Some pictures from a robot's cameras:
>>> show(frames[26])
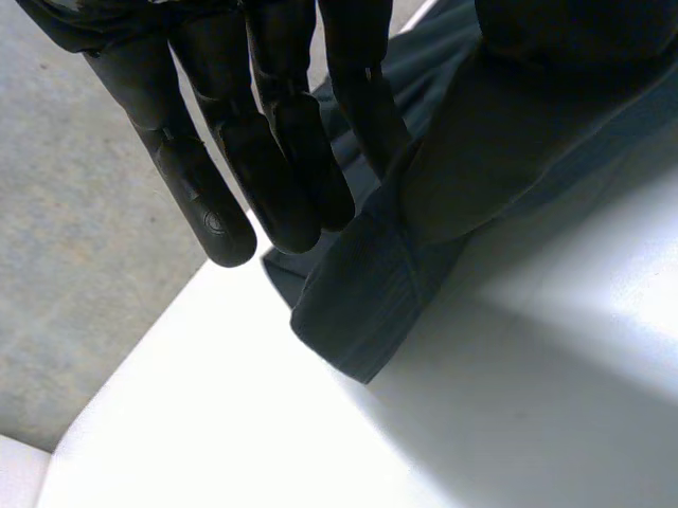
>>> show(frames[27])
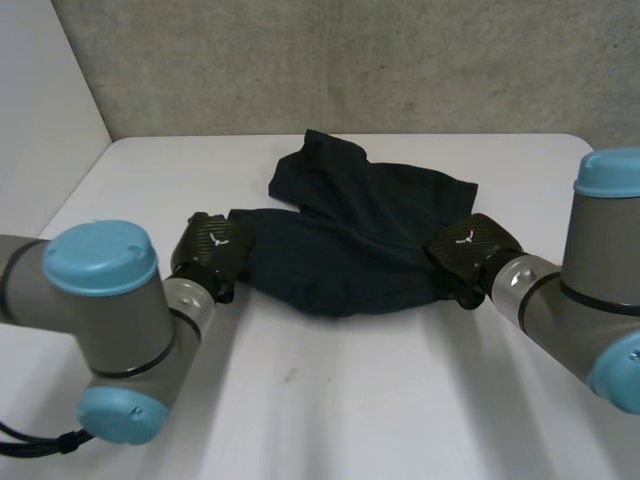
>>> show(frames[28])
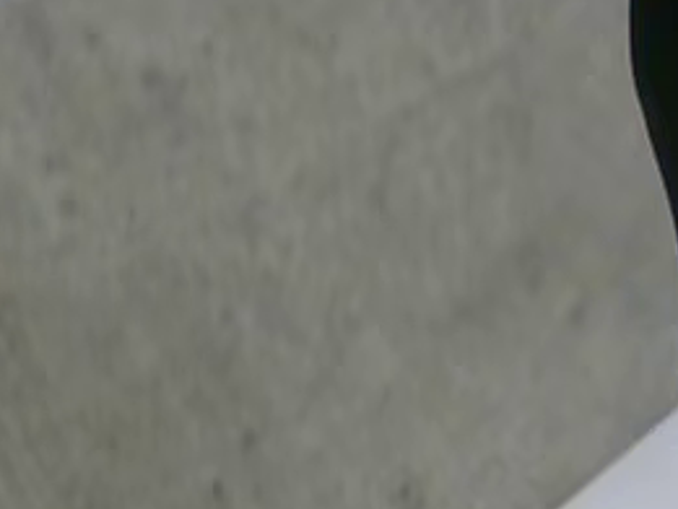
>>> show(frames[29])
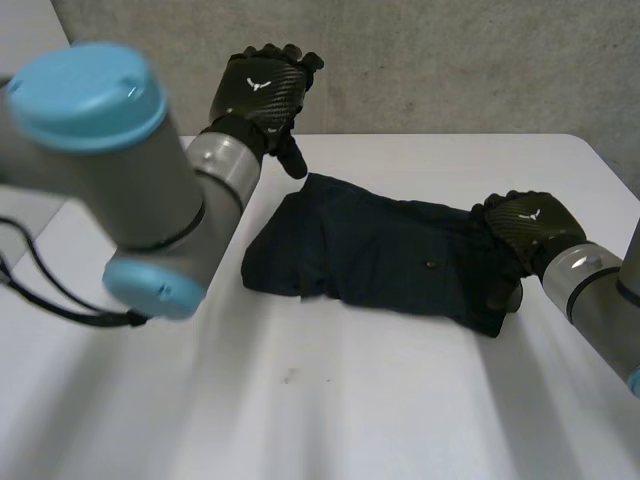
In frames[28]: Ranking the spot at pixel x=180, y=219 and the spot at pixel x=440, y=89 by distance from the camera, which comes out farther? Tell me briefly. The spot at pixel x=440, y=89 is the farther one.
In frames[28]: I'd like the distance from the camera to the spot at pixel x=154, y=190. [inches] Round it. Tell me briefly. 25 inches.
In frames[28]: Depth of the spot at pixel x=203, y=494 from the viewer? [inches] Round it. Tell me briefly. Its depth is about 25 inches.
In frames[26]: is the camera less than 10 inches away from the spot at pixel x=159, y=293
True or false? false
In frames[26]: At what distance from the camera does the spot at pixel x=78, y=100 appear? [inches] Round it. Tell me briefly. It's about 21 inches away.
